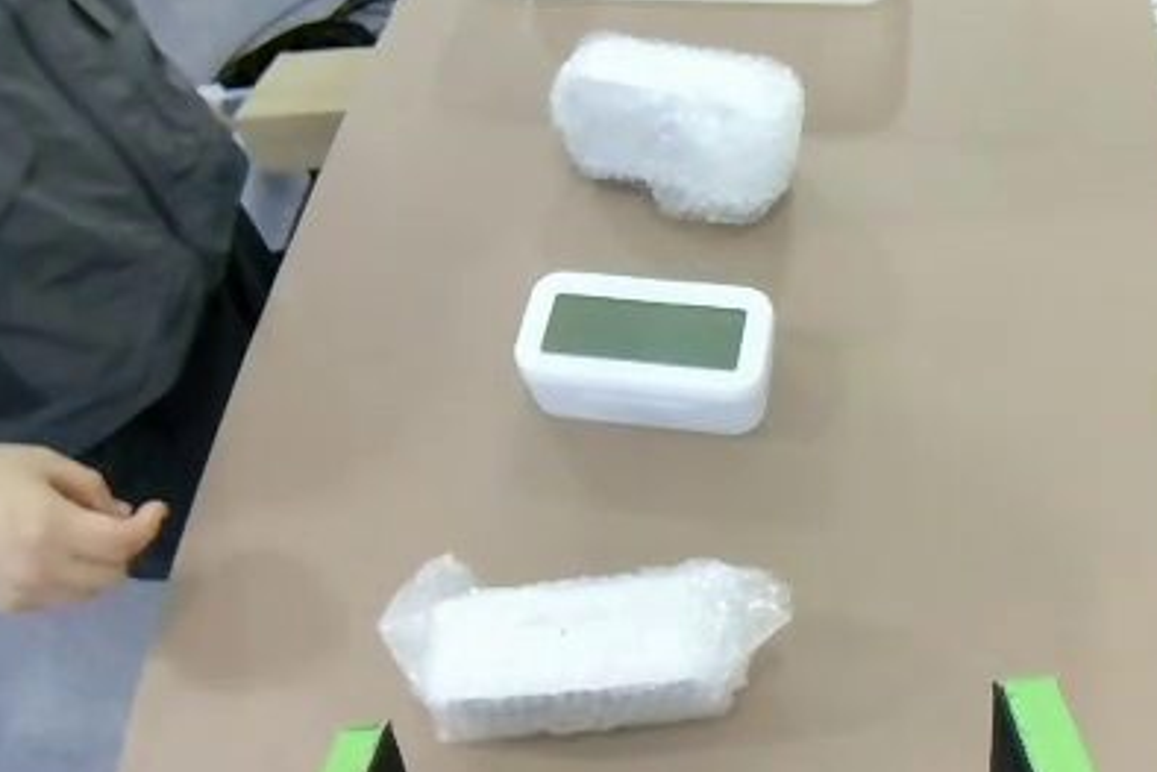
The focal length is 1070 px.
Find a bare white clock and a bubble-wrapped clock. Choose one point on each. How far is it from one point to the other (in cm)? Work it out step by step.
Bare white clock: pixel (650, 347), depth ≈ 56.9 cm
Bubble-wrapped clock: pixel (585, 650), depth ≈ 46.2 cm
Gap in the image plane ≈ 14.3 cm
Depth gap = 56.9 - 46.2 = 10.7 cm
Total distance = √(gap in the image plane² + depth gap²) = √(14.3² + 10.7²) = 17.9 cm
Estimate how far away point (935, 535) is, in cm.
55.3
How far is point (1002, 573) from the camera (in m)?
0.540
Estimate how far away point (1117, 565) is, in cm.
53.5
